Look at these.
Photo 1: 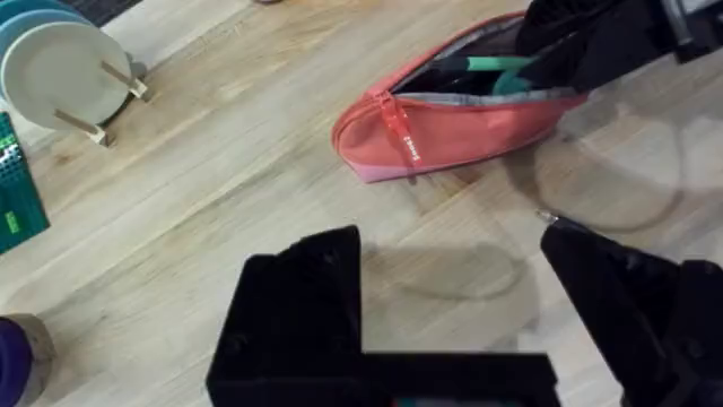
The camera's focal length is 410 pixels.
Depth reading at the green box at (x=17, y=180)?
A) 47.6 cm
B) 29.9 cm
A) 47.6 cm
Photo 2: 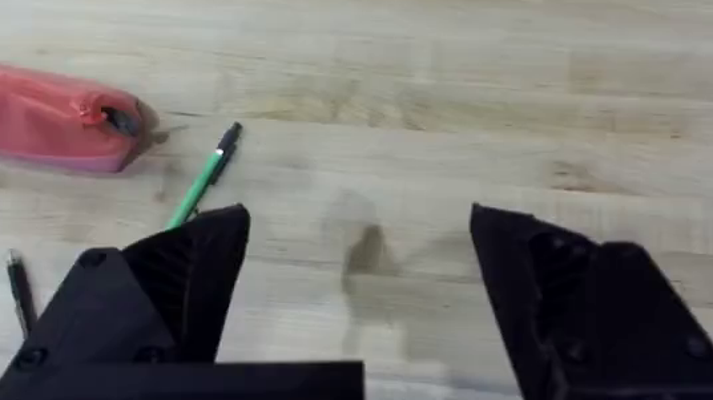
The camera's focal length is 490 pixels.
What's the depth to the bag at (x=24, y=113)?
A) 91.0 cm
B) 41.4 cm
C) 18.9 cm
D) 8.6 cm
B) 41.4 cm
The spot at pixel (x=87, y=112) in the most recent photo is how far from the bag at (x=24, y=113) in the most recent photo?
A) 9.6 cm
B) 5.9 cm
B) 5.9 cm
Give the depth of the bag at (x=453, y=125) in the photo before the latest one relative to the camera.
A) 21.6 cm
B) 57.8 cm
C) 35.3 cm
C) 35.3 cm
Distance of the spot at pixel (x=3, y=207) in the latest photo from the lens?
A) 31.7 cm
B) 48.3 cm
B) 48.3 cm
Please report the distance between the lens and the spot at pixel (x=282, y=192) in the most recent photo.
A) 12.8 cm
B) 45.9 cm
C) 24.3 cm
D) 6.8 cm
B) 45.9 cm
